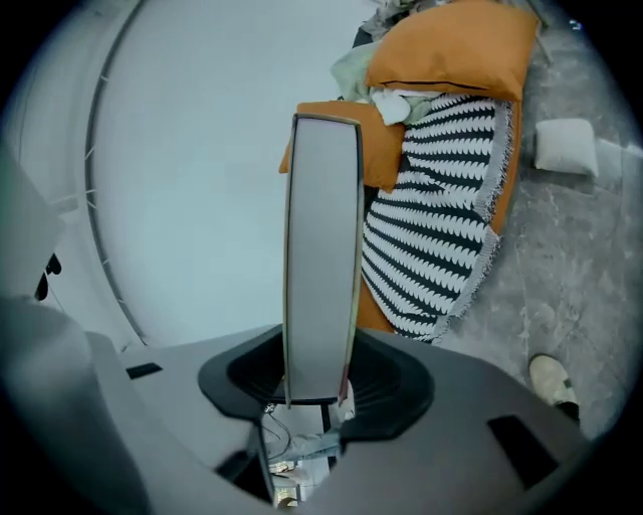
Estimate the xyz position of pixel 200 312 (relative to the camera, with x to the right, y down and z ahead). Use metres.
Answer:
(-1.057, 0.499, 1.074)

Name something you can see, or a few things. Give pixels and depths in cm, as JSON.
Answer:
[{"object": "book", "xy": [322, 251], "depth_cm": 7.4}]

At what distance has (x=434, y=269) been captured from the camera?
1.118ft

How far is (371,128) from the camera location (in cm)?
47.4

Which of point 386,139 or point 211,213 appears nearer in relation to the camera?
point 386,139

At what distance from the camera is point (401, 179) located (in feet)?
1.576

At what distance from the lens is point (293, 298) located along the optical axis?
7.4cm

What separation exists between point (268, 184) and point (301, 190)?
80.6cm

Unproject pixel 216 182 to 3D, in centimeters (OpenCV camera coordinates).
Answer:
(-58.7, -40.6, 70.3)

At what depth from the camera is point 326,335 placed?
7.7 centimetres

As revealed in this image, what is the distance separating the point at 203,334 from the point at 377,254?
1.719m

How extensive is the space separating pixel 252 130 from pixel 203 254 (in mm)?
821

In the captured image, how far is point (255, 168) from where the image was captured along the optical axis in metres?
0.701

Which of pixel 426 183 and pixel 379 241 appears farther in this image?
pixel 379 241

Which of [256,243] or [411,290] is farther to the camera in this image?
[256,243]

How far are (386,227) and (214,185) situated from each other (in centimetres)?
91.4

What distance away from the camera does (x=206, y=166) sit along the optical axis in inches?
25.90

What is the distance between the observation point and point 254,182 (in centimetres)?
73.2
